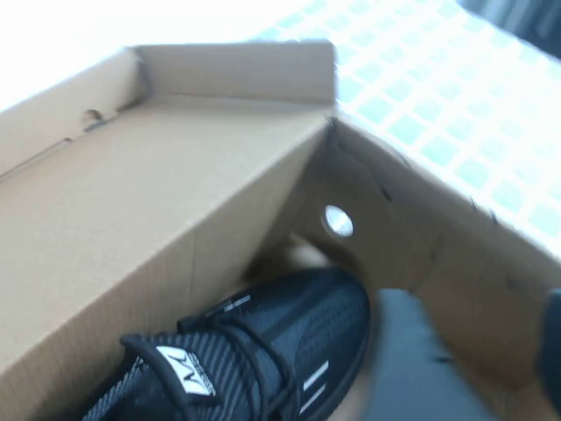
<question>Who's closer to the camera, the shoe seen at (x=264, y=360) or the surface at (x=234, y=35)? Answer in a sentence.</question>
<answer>When the shoe seen at (x=264, y=360) and the surface at (x=234, y=35) are compared by distance to the camera, the closer is the shoe seen at (x=264, y=360).</answer>
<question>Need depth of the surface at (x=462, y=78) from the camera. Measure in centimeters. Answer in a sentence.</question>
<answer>In camera coordinates, the surface at (x=462, y=78) has a depth of 62.5 cm.</answer>
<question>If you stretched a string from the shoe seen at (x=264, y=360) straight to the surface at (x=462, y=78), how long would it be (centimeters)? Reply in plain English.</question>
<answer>Straight-line distance, the shoe seen at (x=264, y=360) to the surface at (x=462, y=78): 46.5 cm.</answer>
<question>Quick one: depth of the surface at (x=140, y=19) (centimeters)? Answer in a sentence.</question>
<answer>The distance from the camera to the surface at (x=140, y=19) is 45.3 cm.</answer>
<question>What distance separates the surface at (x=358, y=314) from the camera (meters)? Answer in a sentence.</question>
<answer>The surface at (x=358, y=314) has a depth from the camera of 0.352 m.</answer>
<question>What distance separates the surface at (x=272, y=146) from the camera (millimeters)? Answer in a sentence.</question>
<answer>The estimated depth of the surface at (x=272, y=146) from the camera is 326 mm.</answer>
